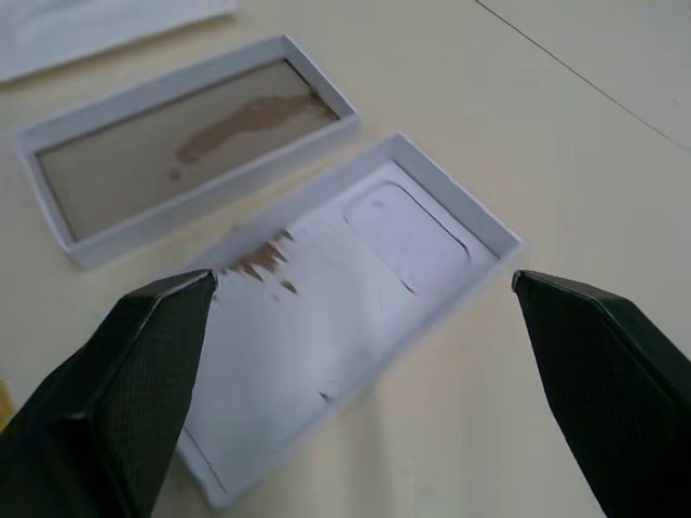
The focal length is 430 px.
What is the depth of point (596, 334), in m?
0.07
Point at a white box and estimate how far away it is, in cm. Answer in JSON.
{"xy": [90, 250], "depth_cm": 21.7}
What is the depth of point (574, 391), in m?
0.08
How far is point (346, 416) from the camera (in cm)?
19.2
